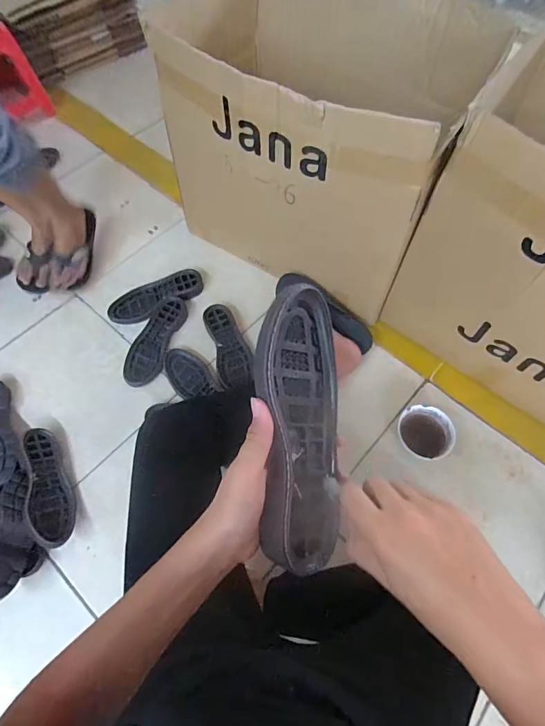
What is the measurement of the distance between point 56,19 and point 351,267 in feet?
4.498

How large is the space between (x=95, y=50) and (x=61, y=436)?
4.806 feet

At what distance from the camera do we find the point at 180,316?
104.2 centimetres

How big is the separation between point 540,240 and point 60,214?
38.61 inches

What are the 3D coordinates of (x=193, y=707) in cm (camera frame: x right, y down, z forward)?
(-8.2, 35.8, 43.7)

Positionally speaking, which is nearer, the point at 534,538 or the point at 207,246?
the point at 534,538

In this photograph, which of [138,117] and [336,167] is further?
[138,117]

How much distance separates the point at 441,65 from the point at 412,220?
38.8 cm

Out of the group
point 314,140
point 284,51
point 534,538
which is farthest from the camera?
point 284,51

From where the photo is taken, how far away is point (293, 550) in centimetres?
35.6

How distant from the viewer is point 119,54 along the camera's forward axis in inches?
63.94

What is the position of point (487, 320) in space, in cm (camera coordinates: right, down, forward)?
(40.6, -8.1, 79.5)

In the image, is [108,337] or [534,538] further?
[108,337]

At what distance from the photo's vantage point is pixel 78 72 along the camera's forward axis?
1.517 meters

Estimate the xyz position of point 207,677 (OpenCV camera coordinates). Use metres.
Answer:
(-0.071, 0.342, 0.457)

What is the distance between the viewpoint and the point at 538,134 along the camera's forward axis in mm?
906

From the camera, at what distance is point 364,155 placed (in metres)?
0.676

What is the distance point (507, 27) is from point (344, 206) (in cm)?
42.3

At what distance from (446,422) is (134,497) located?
2.035 feet

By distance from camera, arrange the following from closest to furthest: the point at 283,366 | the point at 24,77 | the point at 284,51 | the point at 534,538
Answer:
the point at 283,366, the point at 534,538, the point at 284,51, the point at 24,77

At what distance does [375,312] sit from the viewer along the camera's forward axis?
1.023m

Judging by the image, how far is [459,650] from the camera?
26.5 cm

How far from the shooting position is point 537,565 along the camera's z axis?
811mm
